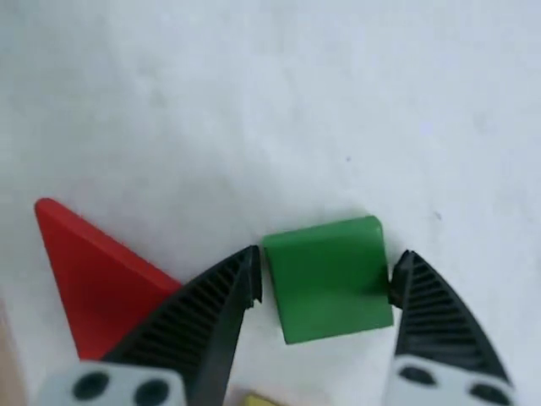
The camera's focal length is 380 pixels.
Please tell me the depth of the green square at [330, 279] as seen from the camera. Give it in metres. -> approx. 0.116 m
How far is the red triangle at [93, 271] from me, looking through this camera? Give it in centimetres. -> approx. 11.5 cm
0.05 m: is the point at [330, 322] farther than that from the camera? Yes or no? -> yes
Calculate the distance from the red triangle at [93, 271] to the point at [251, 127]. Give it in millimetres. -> approx. 64 mm
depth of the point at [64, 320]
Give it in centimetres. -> approx. 12.9 cm
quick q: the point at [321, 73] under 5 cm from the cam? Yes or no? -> no
